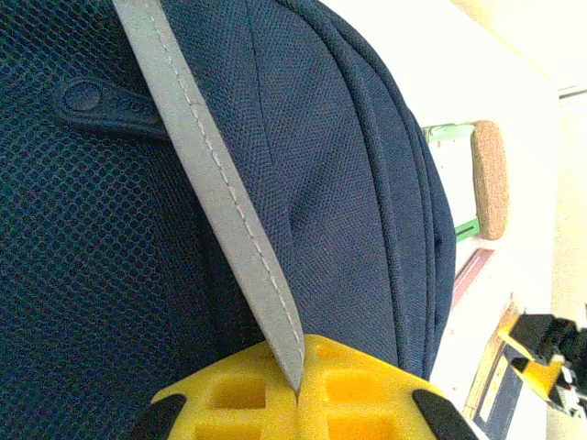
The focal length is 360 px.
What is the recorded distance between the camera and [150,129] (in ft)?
0.279

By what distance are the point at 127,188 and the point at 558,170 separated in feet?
2.890

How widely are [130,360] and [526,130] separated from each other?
27.38 inches

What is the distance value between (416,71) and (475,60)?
0.144 meters

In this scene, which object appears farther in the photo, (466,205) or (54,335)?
(466,205)

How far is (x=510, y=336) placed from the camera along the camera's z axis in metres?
0.455

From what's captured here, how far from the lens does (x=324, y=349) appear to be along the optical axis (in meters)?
0.081

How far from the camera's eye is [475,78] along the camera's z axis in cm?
50.0

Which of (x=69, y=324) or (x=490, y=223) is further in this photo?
(x=490, y=223)

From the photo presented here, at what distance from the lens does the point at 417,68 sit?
1.383 ft

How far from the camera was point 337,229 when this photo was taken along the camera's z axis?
0.114m

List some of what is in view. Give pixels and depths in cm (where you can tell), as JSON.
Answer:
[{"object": "mesh panel", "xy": [83, 258]}, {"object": "grey stitched strip", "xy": [221, 211], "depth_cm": 6.9}]

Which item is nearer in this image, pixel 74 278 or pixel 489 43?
pixel 74 278

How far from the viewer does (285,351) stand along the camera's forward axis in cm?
6.9

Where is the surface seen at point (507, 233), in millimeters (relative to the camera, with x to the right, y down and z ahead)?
(333, 21, 558)

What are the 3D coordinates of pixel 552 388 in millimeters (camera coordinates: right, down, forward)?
(325, 212, 448)

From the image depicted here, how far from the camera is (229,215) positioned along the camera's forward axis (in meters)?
0.069

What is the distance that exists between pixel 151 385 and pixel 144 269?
29 mm
